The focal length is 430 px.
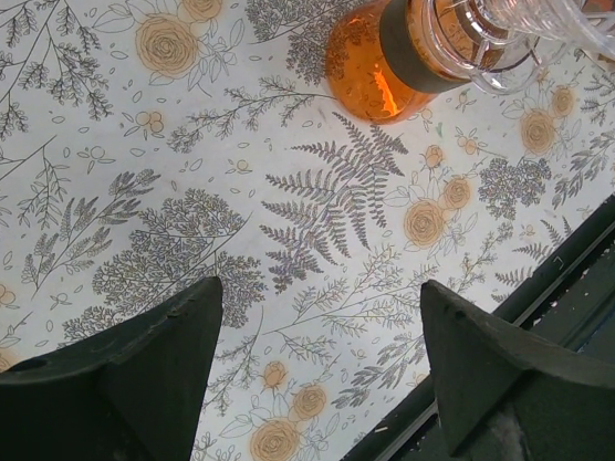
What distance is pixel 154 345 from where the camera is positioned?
9.3 centimetres

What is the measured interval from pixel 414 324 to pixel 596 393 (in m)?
0.327

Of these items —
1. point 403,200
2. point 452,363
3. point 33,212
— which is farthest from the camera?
point 403,200

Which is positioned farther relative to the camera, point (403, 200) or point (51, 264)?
point (403, 200)

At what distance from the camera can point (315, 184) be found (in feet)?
1.088

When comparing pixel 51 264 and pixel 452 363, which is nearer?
pixel 452 363

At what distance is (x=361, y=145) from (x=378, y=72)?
2.98 inches

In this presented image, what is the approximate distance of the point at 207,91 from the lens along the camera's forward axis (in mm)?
303

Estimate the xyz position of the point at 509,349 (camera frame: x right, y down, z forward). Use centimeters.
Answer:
(4.0, 2.4, 8.3)

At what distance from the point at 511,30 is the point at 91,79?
0.251 metres

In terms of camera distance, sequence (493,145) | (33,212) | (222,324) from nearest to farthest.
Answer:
1. (33,212)
2. (222,324)
3. (493,145)

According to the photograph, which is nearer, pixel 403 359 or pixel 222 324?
pixel 222 324

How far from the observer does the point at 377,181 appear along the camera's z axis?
0.347 meters

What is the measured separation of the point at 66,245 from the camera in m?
0.284

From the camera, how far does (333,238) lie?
33.9 centimetres

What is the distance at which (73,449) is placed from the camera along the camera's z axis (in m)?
0.065

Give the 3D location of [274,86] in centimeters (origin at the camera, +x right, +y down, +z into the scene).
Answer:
(-2.4, -10.5, 31.6)

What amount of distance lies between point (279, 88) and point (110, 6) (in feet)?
0.392

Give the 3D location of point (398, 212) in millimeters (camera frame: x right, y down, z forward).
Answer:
(76, -15, 355)

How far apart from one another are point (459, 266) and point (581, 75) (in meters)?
0.225

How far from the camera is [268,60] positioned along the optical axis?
12.33 inches

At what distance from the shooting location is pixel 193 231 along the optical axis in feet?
1.008

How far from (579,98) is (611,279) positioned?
0.190 m
